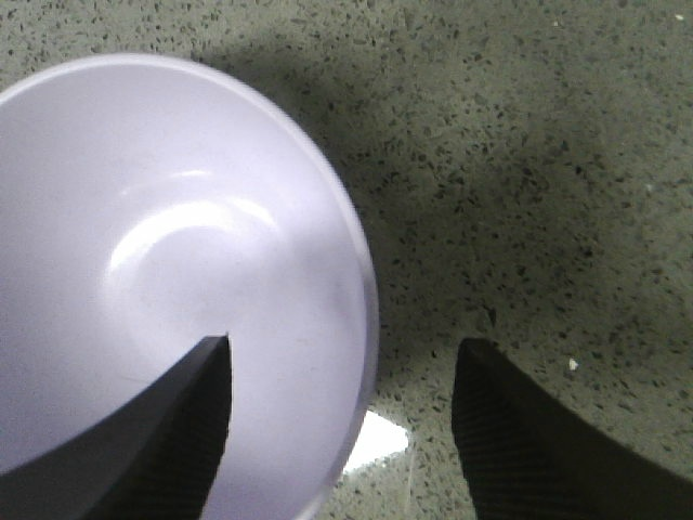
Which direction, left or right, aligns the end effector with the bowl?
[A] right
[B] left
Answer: [B] left
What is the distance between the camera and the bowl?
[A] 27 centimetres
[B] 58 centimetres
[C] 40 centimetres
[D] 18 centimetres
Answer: [D] 18 centimetres
